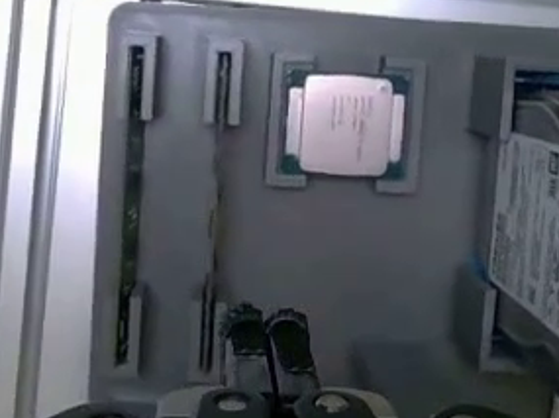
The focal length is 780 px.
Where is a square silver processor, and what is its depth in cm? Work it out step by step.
Pixel: (346, 118)
Edge pixels: (286, 120), (403, 129)
Span in the image = √((403 − 286)² + (129 − 120)²) = 117 px
True span ≈ 4.9 cm
Depth = focal length × true span ÷ span in the image = 780 × 4.9 ÷ 117 = 32.7 cm
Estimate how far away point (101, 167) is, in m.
0.343
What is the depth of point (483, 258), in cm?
32.6
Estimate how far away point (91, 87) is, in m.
0.345
